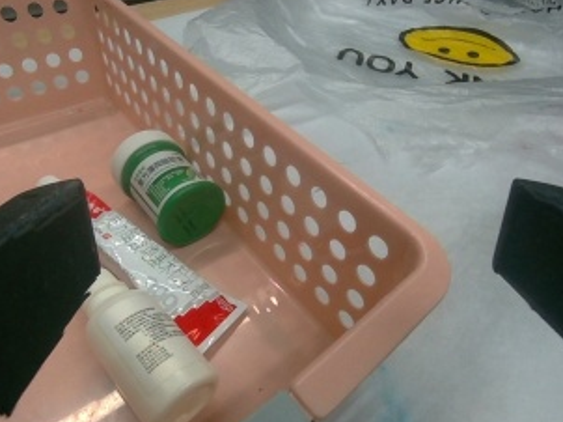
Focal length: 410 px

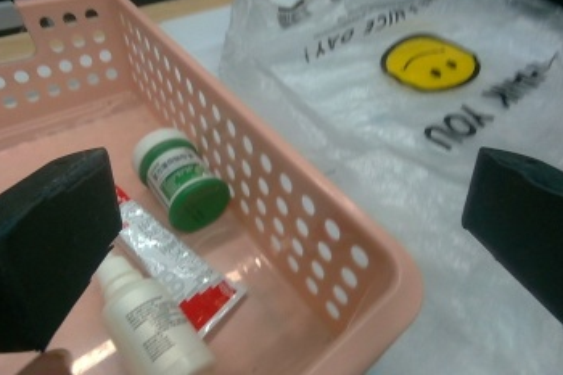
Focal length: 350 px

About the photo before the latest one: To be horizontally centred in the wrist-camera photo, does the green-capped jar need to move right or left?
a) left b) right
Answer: b
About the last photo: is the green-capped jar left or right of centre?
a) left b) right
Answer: a
